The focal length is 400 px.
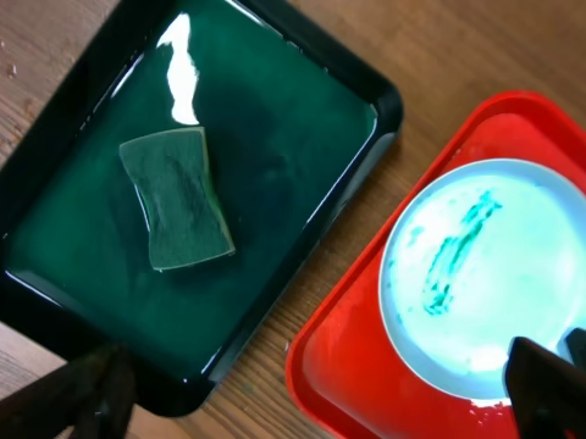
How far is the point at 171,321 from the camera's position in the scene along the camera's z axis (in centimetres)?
30.0

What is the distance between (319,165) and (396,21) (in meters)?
0.124

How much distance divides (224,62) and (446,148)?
0.567 ft

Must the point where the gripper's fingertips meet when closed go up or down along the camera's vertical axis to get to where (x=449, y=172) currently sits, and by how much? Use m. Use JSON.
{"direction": "up", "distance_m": 0.068}

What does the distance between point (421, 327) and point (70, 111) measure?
29.5 cm

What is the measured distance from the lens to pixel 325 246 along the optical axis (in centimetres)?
30.1

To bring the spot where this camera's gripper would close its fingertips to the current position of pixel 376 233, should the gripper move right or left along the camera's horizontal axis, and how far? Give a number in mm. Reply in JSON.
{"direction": "right", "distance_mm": 56}

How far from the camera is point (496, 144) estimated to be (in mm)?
297

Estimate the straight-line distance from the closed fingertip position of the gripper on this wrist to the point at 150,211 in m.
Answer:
0.207

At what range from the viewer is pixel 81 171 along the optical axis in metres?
0.290

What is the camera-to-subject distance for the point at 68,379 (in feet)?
0.250

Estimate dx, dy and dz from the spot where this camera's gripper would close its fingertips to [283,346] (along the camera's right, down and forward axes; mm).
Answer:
(-12, 64, 211)

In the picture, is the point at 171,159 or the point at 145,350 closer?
the point at 171,159

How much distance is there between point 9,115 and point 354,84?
244 mm

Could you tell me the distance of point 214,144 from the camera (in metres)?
0.291

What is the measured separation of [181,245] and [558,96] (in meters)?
0.310

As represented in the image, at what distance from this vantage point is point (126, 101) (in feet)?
0.946

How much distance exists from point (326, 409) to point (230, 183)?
0.620 ft

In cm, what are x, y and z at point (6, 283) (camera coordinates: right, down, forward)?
(-20.1, 4.5, 29.2)

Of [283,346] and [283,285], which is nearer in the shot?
[283,285]

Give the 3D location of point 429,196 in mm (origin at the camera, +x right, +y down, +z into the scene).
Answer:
(104, -17, 296)

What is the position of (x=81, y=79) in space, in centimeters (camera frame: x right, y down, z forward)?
(-13.5, -8.9, 26.1)

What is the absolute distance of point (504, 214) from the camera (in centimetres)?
29.9

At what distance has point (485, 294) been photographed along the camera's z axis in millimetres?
305
